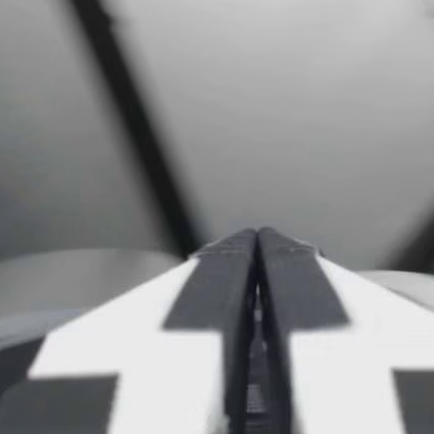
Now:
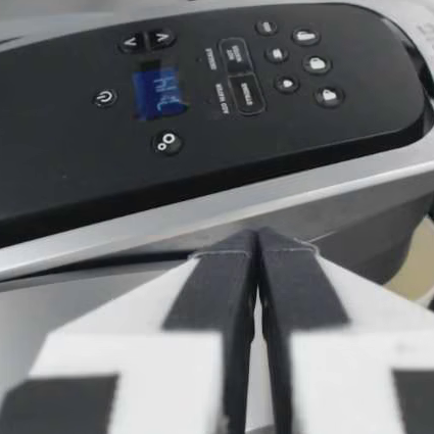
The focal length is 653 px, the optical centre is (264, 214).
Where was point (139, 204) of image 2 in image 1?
out of view
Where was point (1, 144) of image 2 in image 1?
out of view
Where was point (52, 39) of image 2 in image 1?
[35, 331]
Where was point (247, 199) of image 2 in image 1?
out of view
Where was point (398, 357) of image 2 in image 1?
on the gripper
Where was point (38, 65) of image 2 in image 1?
[12, 363]
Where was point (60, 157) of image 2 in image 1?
out of view
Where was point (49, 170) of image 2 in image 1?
out of view
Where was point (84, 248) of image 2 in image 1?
out of view
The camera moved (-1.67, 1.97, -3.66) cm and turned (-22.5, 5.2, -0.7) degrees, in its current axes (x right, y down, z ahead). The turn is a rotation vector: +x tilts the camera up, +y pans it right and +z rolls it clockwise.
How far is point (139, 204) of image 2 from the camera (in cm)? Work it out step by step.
In image 1: out of view, so can't triangulate
Depth by eye ≈ 21.0 cm
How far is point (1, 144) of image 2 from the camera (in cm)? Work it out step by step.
In image 1: out of view, so can't triangulate
Depth by eye ≈ 22.2 cm
